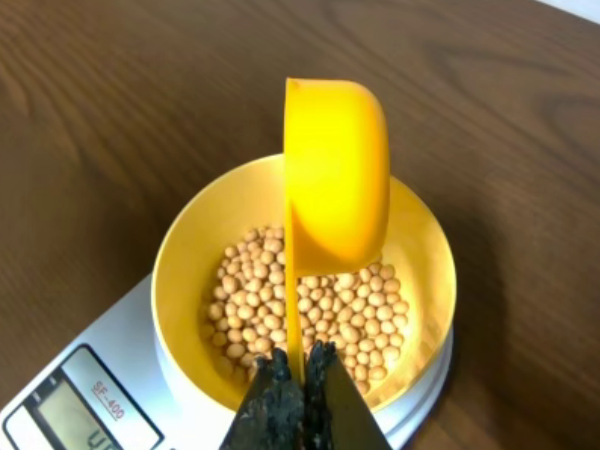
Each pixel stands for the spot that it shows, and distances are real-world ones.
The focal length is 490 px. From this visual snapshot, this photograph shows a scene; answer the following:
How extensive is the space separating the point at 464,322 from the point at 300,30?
0.880 ft

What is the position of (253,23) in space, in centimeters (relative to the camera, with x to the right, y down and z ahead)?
(-4.0, -17.0, 41.2)

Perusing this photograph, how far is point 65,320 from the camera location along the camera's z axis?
27.8cm

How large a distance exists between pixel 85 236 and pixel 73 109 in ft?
0.394

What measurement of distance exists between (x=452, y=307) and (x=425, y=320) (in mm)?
26

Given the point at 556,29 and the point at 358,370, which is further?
the point at 556,29

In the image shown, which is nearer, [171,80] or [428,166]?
[428,166]

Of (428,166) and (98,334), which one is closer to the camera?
(98,334)

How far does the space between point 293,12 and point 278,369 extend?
1.264 feet

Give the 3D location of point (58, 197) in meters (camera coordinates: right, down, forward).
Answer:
(-0.164, -0.019, 0.326)

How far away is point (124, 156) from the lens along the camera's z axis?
0.342 metres

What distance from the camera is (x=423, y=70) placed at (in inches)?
14.54

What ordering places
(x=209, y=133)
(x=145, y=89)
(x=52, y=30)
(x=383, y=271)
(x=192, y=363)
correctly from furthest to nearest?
(x=52, y=30) → (x=145, y=89) → (x=209, y=133) → (x=383, y=271) → (x=192, y=363)

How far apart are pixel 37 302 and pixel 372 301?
199 mm

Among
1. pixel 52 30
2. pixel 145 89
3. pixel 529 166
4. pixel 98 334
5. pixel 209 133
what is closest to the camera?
pixel 98 334

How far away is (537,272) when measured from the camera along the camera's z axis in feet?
0.910

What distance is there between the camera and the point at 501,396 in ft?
0.799

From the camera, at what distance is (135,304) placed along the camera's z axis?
0.256 m

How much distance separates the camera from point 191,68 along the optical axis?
1.267ft

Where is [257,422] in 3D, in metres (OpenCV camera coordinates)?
(-0.007, 0.030, 0.075)

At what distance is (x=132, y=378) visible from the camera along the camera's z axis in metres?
0.236

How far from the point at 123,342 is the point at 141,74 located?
231 mm

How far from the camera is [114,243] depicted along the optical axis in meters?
0.304
